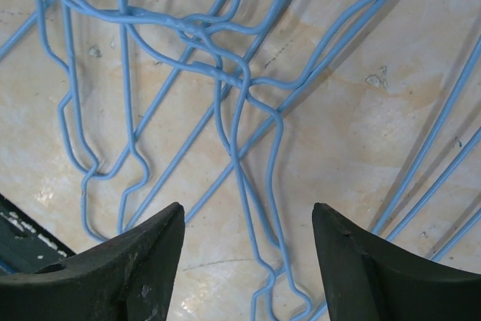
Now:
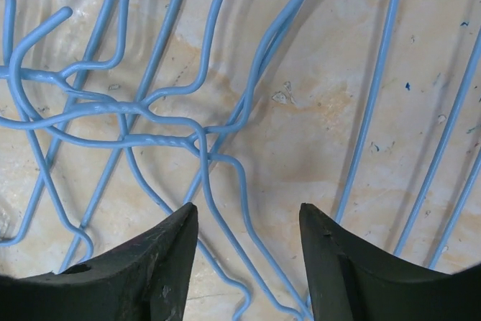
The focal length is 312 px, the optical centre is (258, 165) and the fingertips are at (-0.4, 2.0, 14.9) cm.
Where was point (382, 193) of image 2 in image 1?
[455, 189]
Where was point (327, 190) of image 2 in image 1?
[398, 178]
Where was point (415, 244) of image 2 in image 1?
[479, 247]
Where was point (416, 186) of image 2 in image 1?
out of view
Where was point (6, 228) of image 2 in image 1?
[102, 164]
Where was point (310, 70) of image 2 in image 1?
[409, 57]
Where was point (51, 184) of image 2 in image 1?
[148, 131]
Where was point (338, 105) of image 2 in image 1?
[429, 95]
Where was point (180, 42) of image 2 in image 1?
[292, 16]
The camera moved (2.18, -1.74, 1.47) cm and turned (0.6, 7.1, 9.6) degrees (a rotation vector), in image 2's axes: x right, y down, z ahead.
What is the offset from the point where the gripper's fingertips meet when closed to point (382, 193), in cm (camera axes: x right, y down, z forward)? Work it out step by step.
Match in image 1: (455, 189)
Lens distortion: small
With the camera's turn undone = (455, 189) rotated by (-0.6, -7.1, -9.6) degrees = (406, 163)
Shift in y = 163 - 193 = -30 px
Pixels from centre = 163 - 165 = -2 px
Depth = (focal length * move down - pixels from centre * move ahead) / shift = (312 * (-1.74) - (-2) * 1.47) / (-30) = (-542.88 - (-2.94)) / (-30) = -539.94 / (-30) = 18.0 cm
Right of the camera = (x - centre x) * depth / focal length = (382 - 258) * 18.0 / 312 = 7.2 cm
Down from the camera = (y - centre y) * depth / focal length = (193 - 165) * 18.0 / 312 = 1.6 cm
From the fingertips = (right, down, depth) - fingertips = (7.2, 1.6, 18.0) - (-0.4, 2.0, 14.9) = (7.6, -0.4, 3.1) cm
Between the fingers? no
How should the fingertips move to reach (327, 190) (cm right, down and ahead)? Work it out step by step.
Match in image 1: (398, 178)
Lens distortion: small
With the camera's turn undone = (398, 178) rotated by (-0.6, -7.1, -9.6) degrees = (354, 161)
Shift in y = 161 - 190 = -29 px
Pixels from centre = 161 - 165 = -4 px
Depth = (focal length * move down - pixels from centre * move ahead) / shift = (312 * (-1.74) - (-4) * 1.47) / (-29) = (-542.88 - (-5.88)) / (-29) = -537 / (-29) = 18.5 cm
Right of the camera = (x - centre x) * depth / focal length = (327 - 258) * 18.5 / 312 = 4.1 cm
Down from the camera = (y - centre y) * depth / focal length = (190 - 165) * 18.5 / 312 = 1.5 cm
From the fingertips = (right, down, depth) - fingertips = (4.1, 1.5, 18.5) - (-0.4, 2.0, 14.9) = (4.5, -0.5, 3.6) cm
Between the fingers? no
